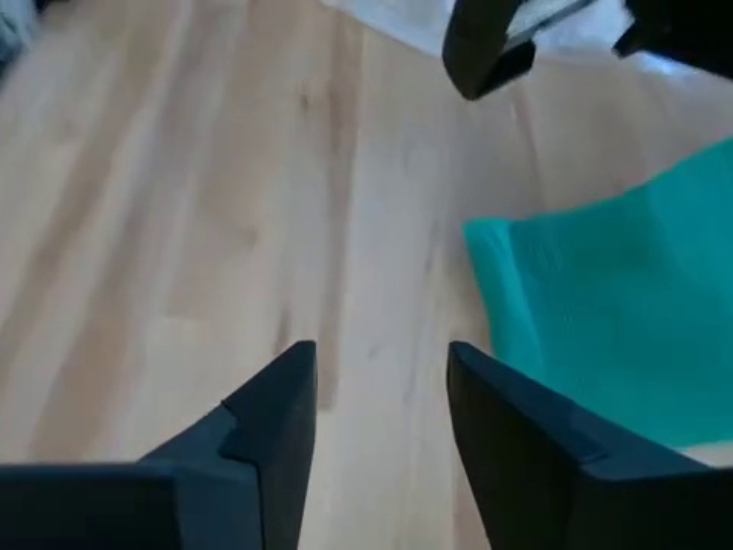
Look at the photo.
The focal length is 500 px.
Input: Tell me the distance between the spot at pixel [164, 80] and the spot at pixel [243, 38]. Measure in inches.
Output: Around 2 in, point to point.
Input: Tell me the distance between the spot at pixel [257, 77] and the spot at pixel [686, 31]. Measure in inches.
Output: Around 9 in, point to point.
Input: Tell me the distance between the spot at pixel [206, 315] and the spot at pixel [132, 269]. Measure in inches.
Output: Around 2 in, point to point.
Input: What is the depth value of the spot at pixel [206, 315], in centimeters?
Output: That's 22 cm.
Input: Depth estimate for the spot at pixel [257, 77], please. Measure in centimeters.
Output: The camera is 30 cm from the spot at pixel [257, 77].
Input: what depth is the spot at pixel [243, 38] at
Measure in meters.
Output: Approximately 0.32 m.
